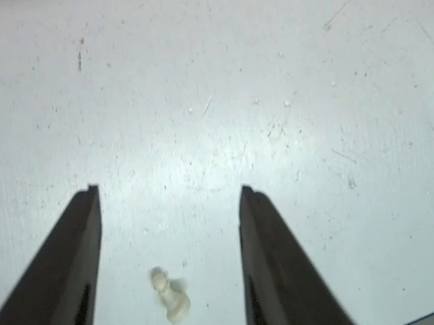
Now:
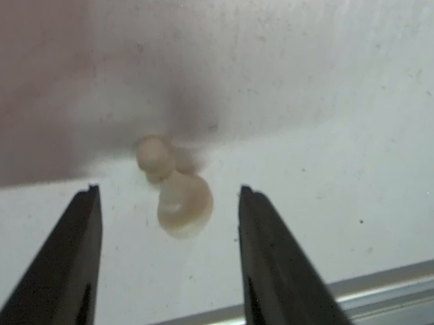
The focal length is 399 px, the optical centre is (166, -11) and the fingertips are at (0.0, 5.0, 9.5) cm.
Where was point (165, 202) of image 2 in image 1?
[168, 305]
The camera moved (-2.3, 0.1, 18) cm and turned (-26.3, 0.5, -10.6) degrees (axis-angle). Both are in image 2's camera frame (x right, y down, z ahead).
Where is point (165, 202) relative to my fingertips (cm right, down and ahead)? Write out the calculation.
Same point in image 1: (168, 305)
Lens distortion: small, but non-square pixels can throw off triangulation
Depth ≈ 10.4 cm
Right of the camera ≈ 0.0 cm
Down from the camera ≈ 5.2 cm
From the fingertips = (right, down, depth) − fingertips = (0.0, 5.2, 10.4) − (0.0, 5.0, 9.5) = (0.0, 0.2, 0.9) cm
Between the fingers? maybe
